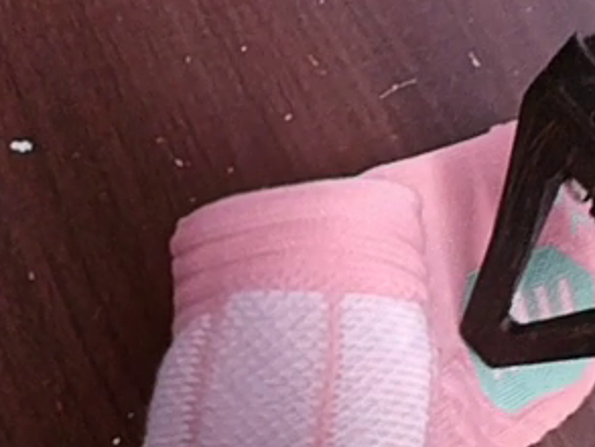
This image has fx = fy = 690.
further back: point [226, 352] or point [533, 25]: point [533, 25]
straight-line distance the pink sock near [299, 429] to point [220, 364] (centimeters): 1.3
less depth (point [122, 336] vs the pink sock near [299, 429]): pink sock near [299, 429]
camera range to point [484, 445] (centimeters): 18.7
